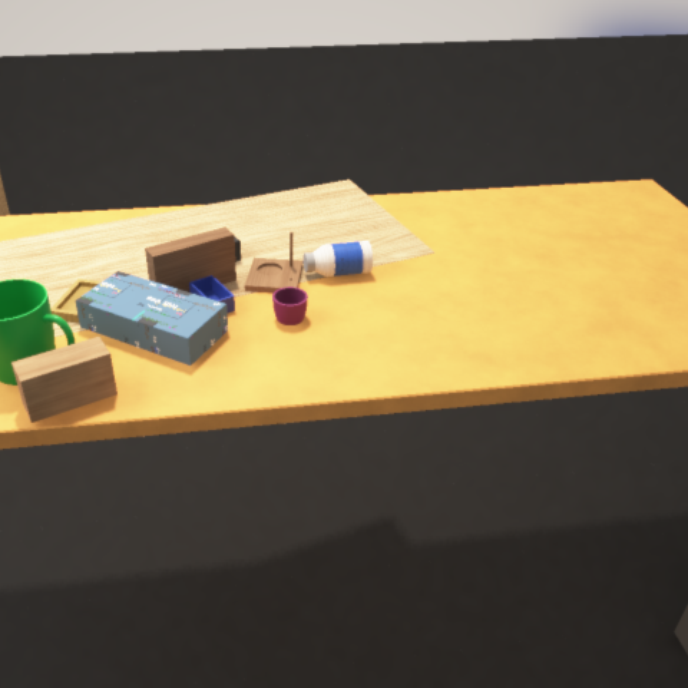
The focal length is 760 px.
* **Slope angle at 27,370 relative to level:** 1 deg
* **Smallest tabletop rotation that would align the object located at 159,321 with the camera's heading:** 67 deg
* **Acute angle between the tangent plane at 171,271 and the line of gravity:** 0 deg
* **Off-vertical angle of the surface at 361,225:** 90 deg
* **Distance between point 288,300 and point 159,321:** 20 centimeters
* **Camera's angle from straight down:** 54 deg
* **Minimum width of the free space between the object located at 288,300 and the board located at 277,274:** 4 centimeters
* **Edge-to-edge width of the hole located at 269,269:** 4 centimeters
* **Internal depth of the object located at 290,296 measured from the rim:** 3 centimeters
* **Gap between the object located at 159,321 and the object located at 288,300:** 7 centimeters
